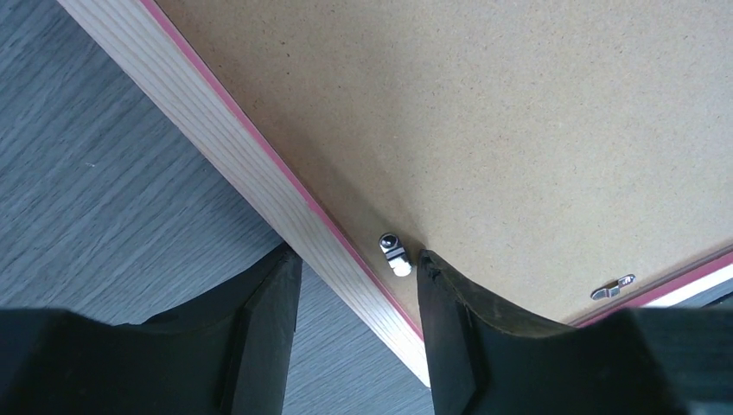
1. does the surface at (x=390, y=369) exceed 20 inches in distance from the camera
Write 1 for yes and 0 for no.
0
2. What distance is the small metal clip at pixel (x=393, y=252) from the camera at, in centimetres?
15.5 centimetres.
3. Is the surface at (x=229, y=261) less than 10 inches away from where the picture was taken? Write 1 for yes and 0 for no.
1
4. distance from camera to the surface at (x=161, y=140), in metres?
0.117 metres.
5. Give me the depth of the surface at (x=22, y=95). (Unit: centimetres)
10.3 centimetres.
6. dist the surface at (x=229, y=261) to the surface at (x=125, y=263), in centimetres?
3.7 centimetres.
